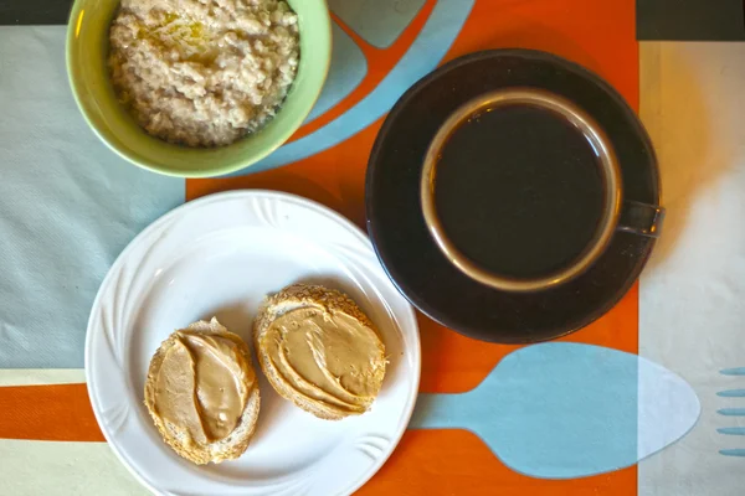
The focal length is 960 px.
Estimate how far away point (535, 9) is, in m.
0.515
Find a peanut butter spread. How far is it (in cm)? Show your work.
Location: (327, 356)
Edge pixels: (270, 325), (379, 386)
Size in pixels = √((379 - 270)² + (386 - 325)²) = 125 px
True size ≈ 6.4 cm
Distance from the camera = focal length × true size / size in pixels = 960 × 6.4 / 125 = 49.2 cm
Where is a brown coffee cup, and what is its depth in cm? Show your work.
Location: (606, 170)
Edge pixels: (425, 158), (661, 225)
Size in pixels = √((661 - 425)² + (225 - 158)²) = 245 px
True size ≈ 11.7 cm
Distance from the camera = focal length × true size / size in pixels = 960 × 11.7 / 245 = 45.8 cm
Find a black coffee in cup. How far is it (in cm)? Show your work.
Location: (519, 190)
Edge pixels: (469, 117), (569, 264)
Size in pixels = √((569 - 469)² + (264 - 117)²) = 178 px
True size ≈ 8.7 cm
Distance from the camera = focal length × true size / size in pixels = 960 × 8.7 / 178 = 46.9 cm
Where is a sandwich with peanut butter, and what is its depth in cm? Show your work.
Location: (204, 393)
Edge pixels: (195, 323), (212, 461)
Size in pixels = √((212 - 195)² + (461 - 323)²) = 139 px
True size ≈ 7.2 cm
Distance from the camera = focal length × true size / size in pixels = 960 × 7.2 / 139 = 49.7 cm
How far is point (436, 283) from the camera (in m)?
0.475
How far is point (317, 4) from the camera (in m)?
0.452
